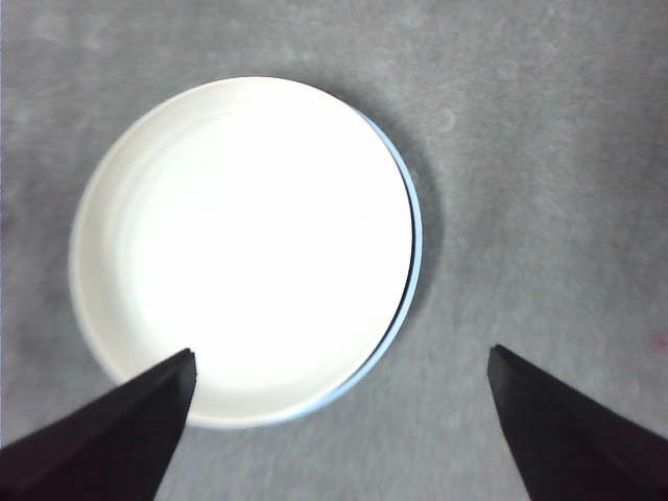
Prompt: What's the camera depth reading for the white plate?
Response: 30.5 cm

